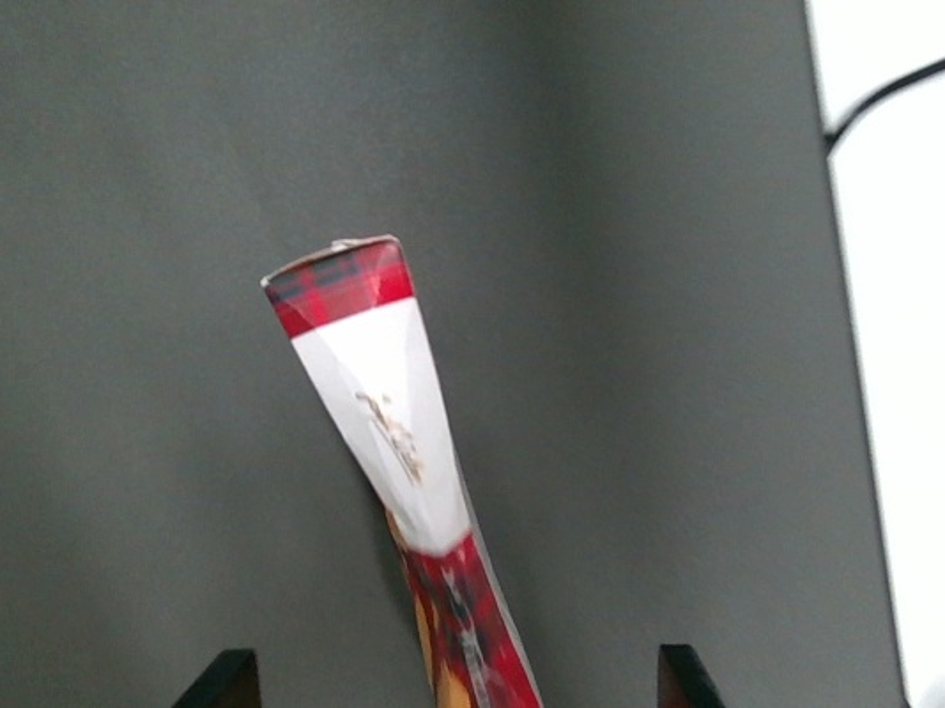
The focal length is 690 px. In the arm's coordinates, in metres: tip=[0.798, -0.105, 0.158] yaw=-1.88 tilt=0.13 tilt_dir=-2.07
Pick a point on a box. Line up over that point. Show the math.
Box: at (420, 531)
Going straight down, the gripper lands at: (443, 574)
Offset right in the picture ~ -0.007 m
Offset up in the picture ~ 0.015 m
Picture right, in the arm's axes = (cos(yaw), sin(yaw)) = (cos(-1.88), sin(-1.88)) = (-0.304, -0.953)
Picture up, in the arm's axes = (-sin(yaw), cos(yaw)) = (0.953, -0.304)
Move = offset right * picture right + offset up * picture up = -0.007 * (-0.304, -0.953) + 0.015 * (0.953, -0.304) = (0.016, 0.002) m
Goal = tip + move = (0.798, -0.105) + (0.016, 0.002) = (0.814, -0.103) m
Distance to move = sqrt(0.016**2 + 0.002**2) = 0.016 m
Lined up before the move (within 0.02 m)? 0.016 < 0.02, so yes
